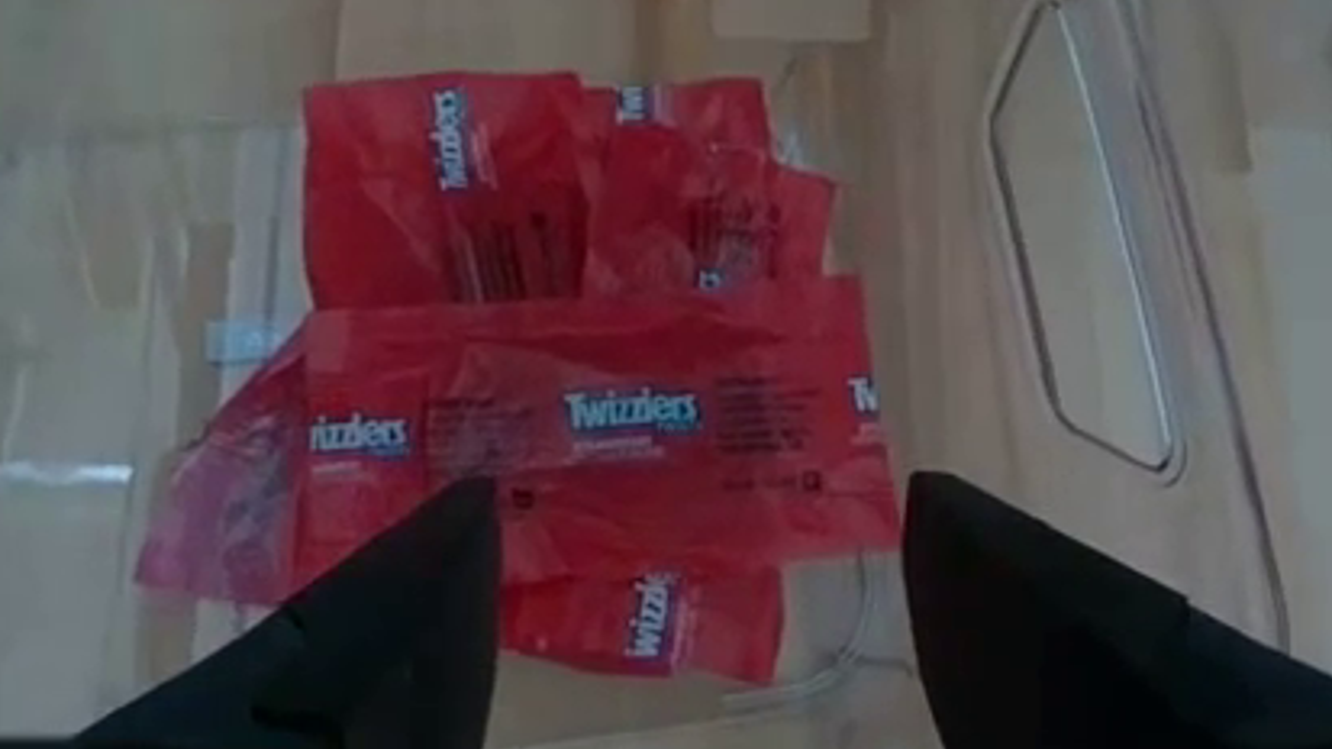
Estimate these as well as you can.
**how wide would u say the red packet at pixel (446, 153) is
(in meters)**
0.059 meters.

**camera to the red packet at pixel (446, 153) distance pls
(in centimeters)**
22.7 centimeters.

